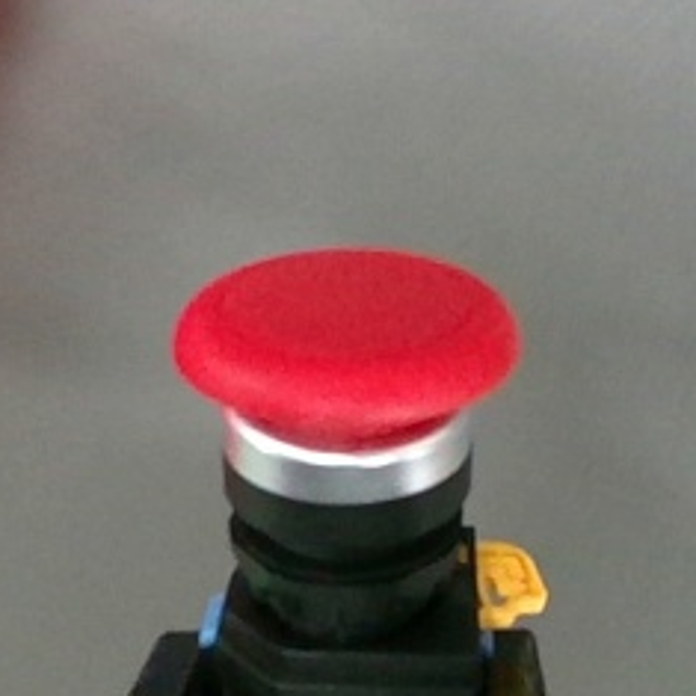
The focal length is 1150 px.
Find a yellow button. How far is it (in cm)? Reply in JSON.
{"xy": [513, 593], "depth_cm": 16.0}
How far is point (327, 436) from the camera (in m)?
0.129
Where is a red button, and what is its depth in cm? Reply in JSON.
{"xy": [342, 350], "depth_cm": 13.0}
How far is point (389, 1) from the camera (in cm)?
21.6
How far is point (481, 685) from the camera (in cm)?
14.1
